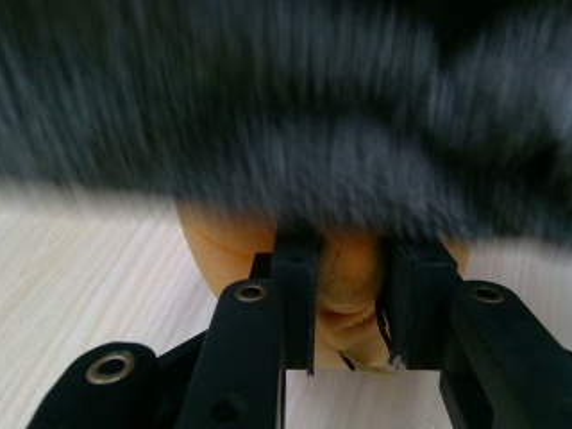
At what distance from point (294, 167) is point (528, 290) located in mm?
165

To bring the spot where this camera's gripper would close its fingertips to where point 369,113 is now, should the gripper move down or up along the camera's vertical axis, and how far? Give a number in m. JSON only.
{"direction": "up", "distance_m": 0.027}

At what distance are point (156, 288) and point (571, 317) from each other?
0.218 m

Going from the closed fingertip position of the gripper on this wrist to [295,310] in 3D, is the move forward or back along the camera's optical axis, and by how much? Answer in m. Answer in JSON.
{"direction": "back", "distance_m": 0.035}

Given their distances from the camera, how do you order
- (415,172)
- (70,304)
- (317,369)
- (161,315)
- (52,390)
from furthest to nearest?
1. (70,304)
2. (161,315)
3. (317,369)
4. (415,172)
5. (52,390)

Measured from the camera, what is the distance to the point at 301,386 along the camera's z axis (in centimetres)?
18.0

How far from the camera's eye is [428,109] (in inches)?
2.83

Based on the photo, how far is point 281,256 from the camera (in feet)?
0.257

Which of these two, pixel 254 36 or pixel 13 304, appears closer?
pixel 254 36

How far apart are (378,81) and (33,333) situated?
0.258 m

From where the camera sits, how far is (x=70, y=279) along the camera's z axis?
0.852ft

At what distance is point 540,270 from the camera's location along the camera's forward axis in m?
0.182

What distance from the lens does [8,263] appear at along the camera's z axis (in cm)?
28.5

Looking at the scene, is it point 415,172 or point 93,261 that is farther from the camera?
point 93,261

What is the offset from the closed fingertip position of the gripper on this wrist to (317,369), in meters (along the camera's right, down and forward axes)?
(-0.002, 0.066, 0.071)

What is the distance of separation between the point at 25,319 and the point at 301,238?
0.239 metres

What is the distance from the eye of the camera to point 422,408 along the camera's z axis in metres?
0.161

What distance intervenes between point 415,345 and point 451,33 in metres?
0.062

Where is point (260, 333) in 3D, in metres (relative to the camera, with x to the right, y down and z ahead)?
(-0.004, 0.019, 0.061)

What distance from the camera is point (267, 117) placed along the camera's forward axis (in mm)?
64

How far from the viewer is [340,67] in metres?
0.078

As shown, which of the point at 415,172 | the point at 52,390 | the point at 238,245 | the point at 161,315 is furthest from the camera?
the point at 161,315

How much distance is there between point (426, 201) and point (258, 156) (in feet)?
0.105

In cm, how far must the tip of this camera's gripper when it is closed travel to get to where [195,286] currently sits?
14.1

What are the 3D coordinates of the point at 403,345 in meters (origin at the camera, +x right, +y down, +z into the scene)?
(0.024, 0.027, 0.079)

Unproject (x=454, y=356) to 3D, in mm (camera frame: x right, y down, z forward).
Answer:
(32, 27, 72)
